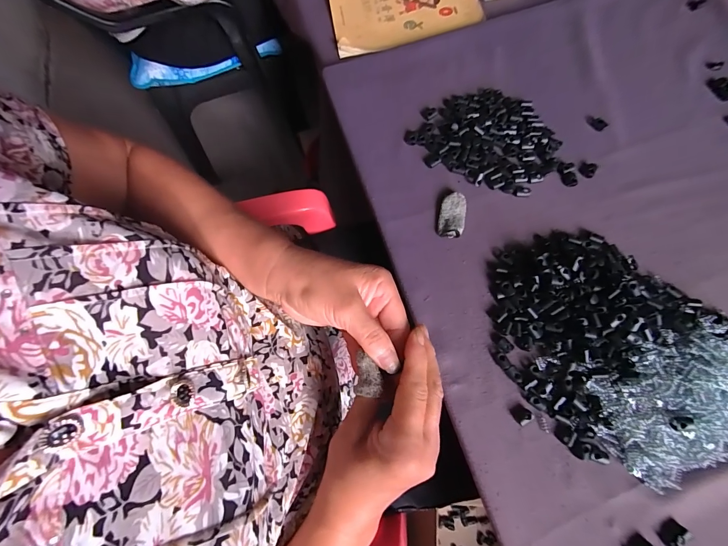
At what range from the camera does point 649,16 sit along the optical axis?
1.429 ft

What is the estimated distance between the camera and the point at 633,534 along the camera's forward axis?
27.7 centimetres

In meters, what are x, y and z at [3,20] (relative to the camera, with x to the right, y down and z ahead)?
(-0.965, -0.677, 0.872)

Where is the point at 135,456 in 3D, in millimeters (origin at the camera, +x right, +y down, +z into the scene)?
(-112, 90, 159)

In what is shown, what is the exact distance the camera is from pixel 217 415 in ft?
0.624

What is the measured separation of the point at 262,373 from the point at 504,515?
0.241 metres

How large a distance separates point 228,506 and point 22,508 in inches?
3.25

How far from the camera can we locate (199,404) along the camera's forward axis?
0.607ft

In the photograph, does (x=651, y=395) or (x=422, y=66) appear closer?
(x=651, y=395)

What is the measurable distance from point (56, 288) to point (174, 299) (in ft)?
0.164

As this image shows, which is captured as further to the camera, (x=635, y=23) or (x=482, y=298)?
(x=635, y=23)

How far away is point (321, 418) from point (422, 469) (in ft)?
0.346

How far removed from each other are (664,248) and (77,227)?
0.495 metres

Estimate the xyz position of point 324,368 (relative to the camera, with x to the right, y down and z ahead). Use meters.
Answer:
(-0.037, 0.090, 0.304)

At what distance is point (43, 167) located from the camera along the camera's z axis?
0.195m

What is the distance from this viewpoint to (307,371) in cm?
28.7

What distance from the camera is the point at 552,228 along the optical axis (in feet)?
1.157

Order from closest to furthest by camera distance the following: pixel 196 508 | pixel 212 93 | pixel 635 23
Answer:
pixel 196 508, pixel 635 23, pixel 212 93

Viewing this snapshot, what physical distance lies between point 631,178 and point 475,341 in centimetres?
26.1

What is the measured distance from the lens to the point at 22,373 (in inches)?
5.45

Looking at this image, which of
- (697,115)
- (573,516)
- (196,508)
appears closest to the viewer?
(196,508)

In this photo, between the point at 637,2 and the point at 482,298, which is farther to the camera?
the point at 637,2

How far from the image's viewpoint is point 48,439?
13.7 cm
